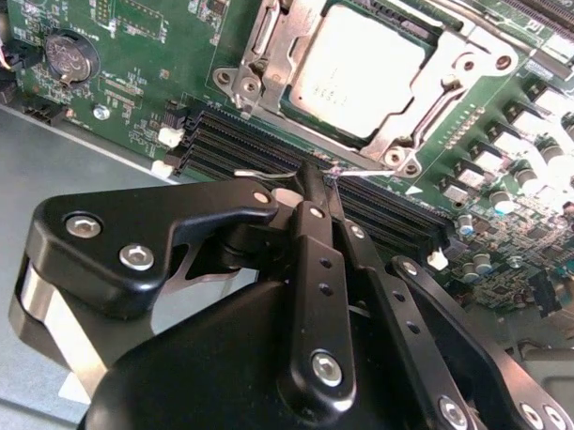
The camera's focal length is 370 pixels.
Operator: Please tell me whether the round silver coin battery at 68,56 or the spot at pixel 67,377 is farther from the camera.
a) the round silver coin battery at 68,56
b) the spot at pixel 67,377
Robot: a
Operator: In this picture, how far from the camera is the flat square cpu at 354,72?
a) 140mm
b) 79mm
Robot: a
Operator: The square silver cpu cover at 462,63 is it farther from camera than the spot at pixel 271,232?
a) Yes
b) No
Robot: a
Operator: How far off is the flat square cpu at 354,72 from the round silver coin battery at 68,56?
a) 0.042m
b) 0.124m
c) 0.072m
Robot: b
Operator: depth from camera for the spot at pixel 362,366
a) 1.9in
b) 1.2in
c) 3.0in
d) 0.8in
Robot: c
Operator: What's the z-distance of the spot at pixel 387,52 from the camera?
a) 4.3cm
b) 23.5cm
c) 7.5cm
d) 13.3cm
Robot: d
